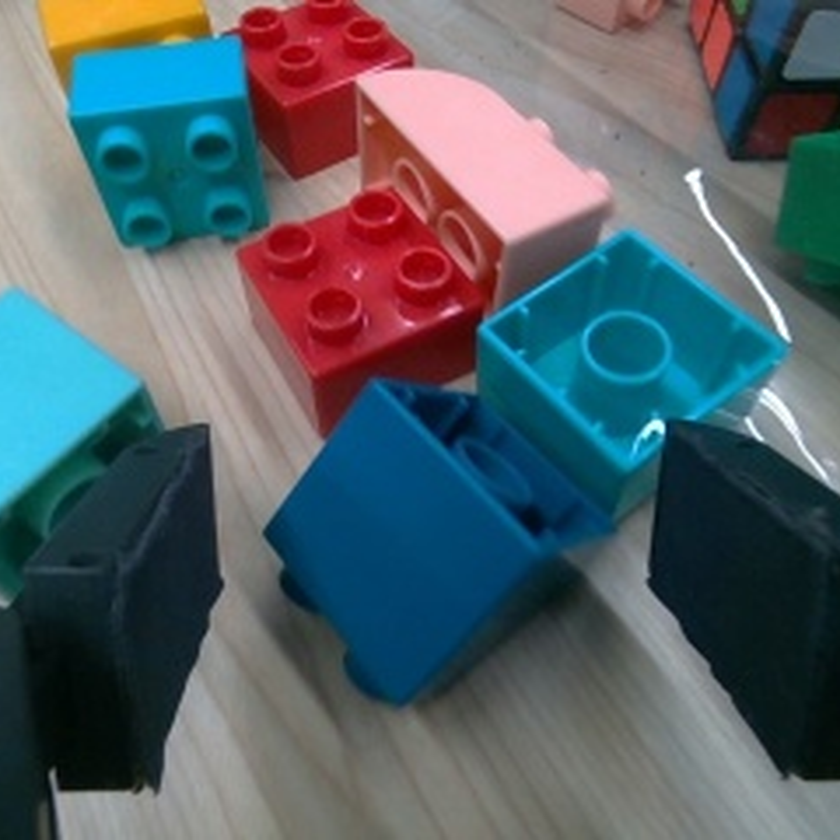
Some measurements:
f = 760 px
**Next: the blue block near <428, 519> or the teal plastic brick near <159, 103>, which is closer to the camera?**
blue block

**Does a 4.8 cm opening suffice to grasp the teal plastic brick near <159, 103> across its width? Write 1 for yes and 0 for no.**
1

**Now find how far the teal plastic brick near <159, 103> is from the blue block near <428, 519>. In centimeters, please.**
9.0

